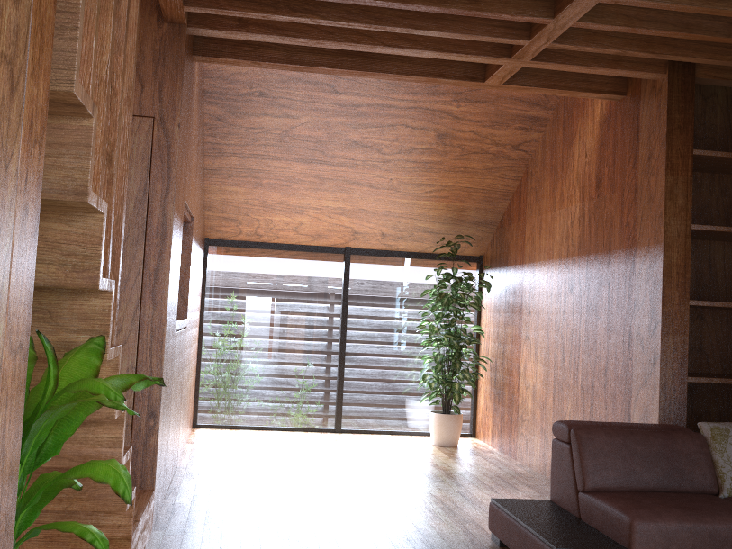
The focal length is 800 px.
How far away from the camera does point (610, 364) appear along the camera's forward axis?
177 inches

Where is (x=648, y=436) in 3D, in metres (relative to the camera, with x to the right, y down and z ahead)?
(1.25, 0.72, 3.58)

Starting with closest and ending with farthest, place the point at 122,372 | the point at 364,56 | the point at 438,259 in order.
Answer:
the point at 122,372, the point at 364,56, the point at 438,259

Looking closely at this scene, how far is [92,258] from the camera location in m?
1.83

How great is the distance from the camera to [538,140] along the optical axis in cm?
575

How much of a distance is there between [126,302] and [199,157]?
1.84 meters

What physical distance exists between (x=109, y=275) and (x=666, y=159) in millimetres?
2922

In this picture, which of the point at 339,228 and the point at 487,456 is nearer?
the point at 487,456

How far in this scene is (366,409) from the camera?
6759mm

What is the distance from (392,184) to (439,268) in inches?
34.5

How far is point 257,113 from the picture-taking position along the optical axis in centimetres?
541

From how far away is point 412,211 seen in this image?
6.39m

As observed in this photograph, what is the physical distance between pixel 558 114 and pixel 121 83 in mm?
3852

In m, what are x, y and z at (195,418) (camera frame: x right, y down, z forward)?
(-1.39, 1.18, 6.50)

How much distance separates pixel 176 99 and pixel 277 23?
0.61 m

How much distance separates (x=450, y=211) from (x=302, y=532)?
11.0ft

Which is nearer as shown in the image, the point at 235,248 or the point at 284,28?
the point at 284,28

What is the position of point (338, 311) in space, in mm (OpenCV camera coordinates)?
(-229, 315, 6759)

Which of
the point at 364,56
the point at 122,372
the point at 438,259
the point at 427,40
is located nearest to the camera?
the point at 122,372

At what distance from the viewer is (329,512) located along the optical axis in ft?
13.2

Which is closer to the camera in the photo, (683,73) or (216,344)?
(683,73)

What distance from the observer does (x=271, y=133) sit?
18.3 ft

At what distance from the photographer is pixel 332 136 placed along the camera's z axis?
563cm
